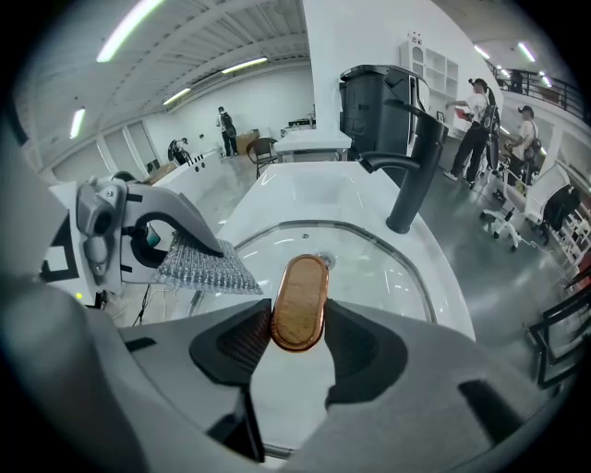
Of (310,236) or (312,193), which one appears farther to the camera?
(312,193)

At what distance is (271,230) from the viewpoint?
0.777 ft

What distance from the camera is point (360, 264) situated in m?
0.198

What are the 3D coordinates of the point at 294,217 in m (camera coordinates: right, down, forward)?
(-0.014, -0.030, 0.311)

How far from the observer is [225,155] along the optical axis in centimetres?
406.0

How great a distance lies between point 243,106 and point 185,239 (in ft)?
18.094

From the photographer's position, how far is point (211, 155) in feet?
8.080

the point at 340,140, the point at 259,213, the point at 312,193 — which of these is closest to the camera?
the point at 259,213

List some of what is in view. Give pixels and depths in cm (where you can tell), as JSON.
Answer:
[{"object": "wooden knob", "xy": [299, 297], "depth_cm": 10.9}, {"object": "glass lid", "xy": [398, 268]}]

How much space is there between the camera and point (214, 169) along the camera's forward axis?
102.37 inches

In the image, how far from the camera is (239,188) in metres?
2.254

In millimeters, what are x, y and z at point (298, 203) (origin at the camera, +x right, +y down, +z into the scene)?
(-4, -70, 355)

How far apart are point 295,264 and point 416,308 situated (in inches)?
6.98

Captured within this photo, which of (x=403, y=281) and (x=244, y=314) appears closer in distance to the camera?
(x=244, y=314)

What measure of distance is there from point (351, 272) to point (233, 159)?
4.895 m

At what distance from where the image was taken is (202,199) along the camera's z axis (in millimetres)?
2181

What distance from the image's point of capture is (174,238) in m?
0.109

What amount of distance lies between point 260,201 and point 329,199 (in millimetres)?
180
